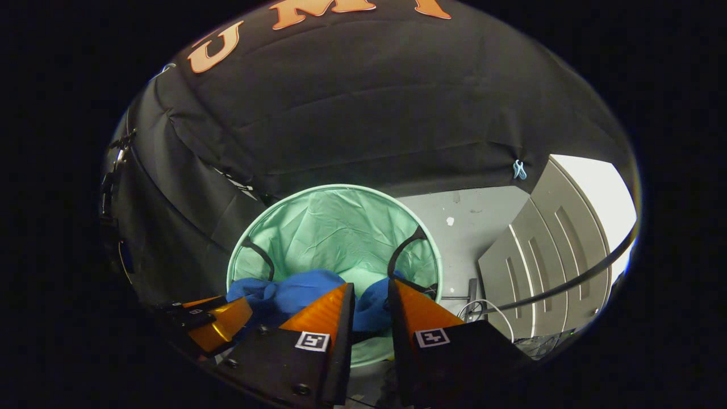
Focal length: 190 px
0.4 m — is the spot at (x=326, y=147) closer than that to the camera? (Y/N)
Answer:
N
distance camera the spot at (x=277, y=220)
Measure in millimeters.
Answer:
Depth: 386 mm.
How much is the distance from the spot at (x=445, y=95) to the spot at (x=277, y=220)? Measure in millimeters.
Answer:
Straight line: 793 mm.
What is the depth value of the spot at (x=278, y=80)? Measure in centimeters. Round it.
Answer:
Maybe 46 cm.
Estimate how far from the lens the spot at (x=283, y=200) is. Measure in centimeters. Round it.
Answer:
About 38 cm.
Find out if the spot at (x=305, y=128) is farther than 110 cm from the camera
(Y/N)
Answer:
N
